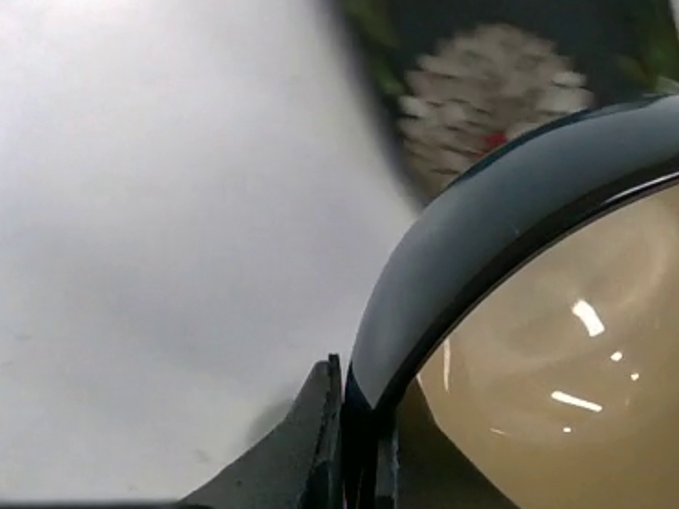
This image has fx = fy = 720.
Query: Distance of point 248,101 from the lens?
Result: 36.5 centimetres
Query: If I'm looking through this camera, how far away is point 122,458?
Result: 39.3 centimetres
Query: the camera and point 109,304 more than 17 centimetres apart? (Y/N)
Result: Y
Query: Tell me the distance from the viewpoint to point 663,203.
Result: 16.1 centimetres
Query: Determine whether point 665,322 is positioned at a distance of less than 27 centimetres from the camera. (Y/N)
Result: Y
